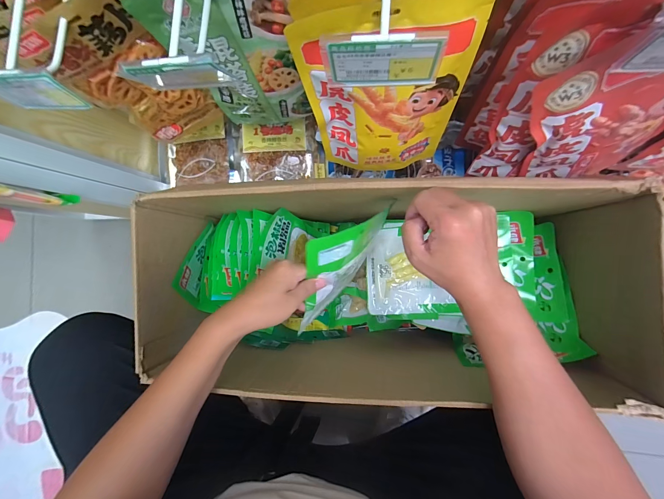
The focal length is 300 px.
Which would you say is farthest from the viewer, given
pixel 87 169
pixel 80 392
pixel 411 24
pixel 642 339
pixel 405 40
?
pixel 87 169

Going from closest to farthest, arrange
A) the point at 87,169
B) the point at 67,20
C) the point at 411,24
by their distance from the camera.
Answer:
the point at 411,24, the point at 67,20, the point at 87,169

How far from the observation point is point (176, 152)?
636 millimetres

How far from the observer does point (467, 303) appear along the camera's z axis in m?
0.294

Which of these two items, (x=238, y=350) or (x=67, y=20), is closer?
(x=67, y=20)

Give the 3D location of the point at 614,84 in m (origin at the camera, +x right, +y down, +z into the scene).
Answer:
(0.231, -0.134, 0.245)

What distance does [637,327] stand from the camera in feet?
1.077

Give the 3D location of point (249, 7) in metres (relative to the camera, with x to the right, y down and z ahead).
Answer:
(-0.079, -0.233, 0.288)

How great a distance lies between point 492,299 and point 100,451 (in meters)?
0.394

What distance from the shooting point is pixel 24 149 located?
0.440m

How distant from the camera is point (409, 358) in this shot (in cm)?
56.9

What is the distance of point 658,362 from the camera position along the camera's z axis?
300mm

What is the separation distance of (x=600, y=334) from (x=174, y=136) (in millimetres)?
679

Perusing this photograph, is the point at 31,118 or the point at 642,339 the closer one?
the point at 642,339

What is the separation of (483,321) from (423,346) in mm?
309

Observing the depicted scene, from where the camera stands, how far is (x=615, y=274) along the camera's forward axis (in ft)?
1.182

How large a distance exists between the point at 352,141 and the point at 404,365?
414 millimetres

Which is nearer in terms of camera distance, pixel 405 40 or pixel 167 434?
pixel 405 40

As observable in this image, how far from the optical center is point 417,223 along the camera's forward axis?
0.308m

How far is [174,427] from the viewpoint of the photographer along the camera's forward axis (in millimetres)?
298

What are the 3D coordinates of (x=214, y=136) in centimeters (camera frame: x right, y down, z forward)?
(-24.2, -23.2, 61.6)

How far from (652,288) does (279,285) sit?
389 mm

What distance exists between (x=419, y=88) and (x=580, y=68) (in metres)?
0.128
